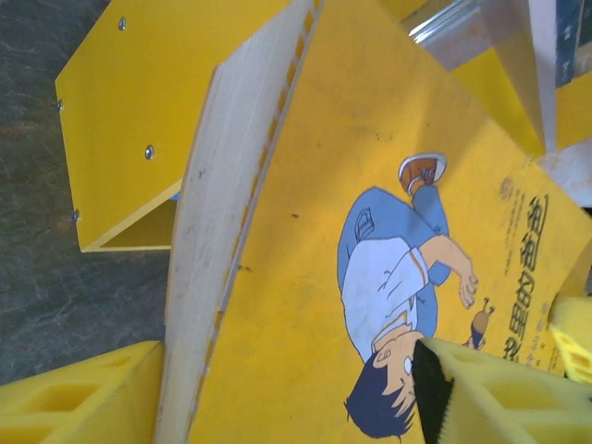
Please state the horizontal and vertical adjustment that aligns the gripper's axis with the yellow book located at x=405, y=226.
Move 3.1 centimeters to the right and 2.5 centimeters up.
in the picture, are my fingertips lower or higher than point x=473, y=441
The fingertips are higher in the picture.
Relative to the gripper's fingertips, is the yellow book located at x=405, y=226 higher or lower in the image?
In the image, the yellow book located at x=405, y=226 appears higher than the gripper's fingertips.
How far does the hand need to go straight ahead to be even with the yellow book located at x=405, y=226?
Roughly 2.5 centimeters.
